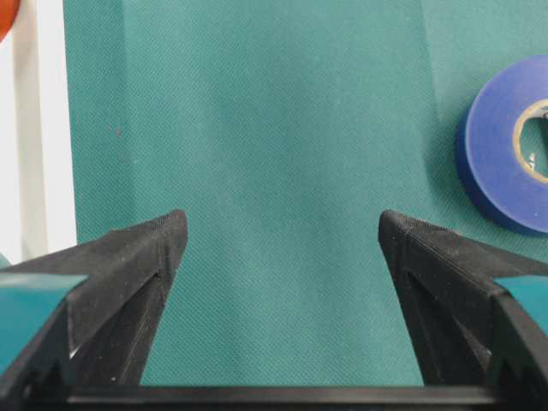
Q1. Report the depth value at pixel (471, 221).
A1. about 0.23 m

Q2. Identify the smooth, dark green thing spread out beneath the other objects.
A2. a cloth-like work surface

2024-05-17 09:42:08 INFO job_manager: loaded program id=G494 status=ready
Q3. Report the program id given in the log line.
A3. G494

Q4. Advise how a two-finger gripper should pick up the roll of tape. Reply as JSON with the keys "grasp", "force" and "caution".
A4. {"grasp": "close the fingers across the outer sides of the roll, or pinch its ring wall with one finger in the hole", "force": "moderate", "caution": "move the camera so the whole roll is in view before grasping"}

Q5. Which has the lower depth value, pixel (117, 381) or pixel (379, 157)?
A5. pixel (117, 381)

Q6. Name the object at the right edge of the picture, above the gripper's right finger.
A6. a roll of blue tape

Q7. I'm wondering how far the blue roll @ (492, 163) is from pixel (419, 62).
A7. about 0.06 m

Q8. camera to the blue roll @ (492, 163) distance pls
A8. about 0.22 m

